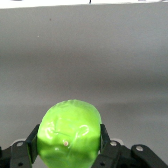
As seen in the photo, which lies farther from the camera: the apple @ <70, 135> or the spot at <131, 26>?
the spot at <131, 26>
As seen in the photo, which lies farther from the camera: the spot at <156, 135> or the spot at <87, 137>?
the spot at <156, 135>
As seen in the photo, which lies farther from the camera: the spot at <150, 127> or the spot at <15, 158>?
the spot at <150, 127>
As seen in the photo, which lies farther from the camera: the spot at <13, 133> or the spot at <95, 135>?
the spot at <13, 133>
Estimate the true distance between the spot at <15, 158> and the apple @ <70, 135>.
about 0.05 metres
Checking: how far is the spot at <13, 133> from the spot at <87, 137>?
about 0.23 metres
